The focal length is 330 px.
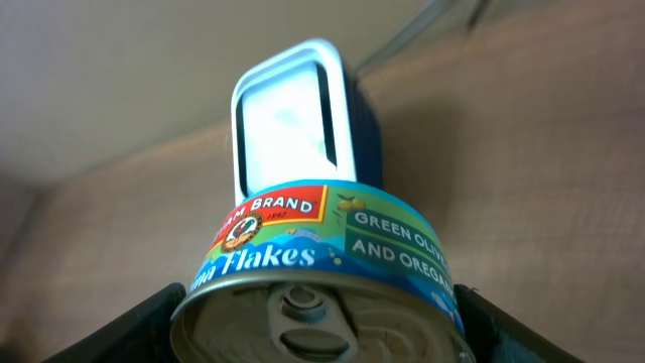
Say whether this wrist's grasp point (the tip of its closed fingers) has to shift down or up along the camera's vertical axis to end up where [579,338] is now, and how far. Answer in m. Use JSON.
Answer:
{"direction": "down", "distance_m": 0.036}

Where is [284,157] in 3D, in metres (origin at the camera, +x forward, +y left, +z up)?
(0.196, 0.021, 0.014)

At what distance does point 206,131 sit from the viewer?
1.382 feet

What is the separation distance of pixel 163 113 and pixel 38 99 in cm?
17.0

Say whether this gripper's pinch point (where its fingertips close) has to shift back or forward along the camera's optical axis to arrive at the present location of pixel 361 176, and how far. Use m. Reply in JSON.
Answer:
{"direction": "forward", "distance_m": 0.079}

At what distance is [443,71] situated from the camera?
25.0 centimetres

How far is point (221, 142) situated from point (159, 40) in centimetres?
12.2

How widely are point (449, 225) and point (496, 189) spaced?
3.4 cm

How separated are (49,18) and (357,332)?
1.334 feet

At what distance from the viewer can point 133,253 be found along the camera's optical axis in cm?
39.3

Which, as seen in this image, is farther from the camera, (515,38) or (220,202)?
(220,202)

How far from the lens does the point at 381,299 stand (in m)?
0.066

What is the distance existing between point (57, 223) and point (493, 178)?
27.51 inches

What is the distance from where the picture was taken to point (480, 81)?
22.9 cm

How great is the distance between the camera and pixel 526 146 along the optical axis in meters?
0.193

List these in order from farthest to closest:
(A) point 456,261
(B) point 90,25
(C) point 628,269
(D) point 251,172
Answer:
1. (B) point 90,25
2. (D) point 251,172
3. (A) point 456,261
4. (C) point 628,269

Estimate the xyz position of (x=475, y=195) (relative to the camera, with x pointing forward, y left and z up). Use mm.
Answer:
(197, -94, -9)

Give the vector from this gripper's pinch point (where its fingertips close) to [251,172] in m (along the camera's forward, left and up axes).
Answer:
(0.116, 0.044, 0.040)

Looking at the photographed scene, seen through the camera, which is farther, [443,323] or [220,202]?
[220,202]

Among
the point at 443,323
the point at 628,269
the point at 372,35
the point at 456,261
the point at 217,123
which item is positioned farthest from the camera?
the point at 217,123

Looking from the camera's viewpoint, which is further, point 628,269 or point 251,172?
point 251,172

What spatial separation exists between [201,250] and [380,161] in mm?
198

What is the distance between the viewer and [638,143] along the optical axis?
163mm

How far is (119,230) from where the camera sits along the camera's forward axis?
0.439 meters

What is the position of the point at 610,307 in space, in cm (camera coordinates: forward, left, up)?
(14.4, -12.9, -5.6)

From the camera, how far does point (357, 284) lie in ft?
0.206

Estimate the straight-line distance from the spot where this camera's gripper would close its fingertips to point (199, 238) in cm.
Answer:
26.8
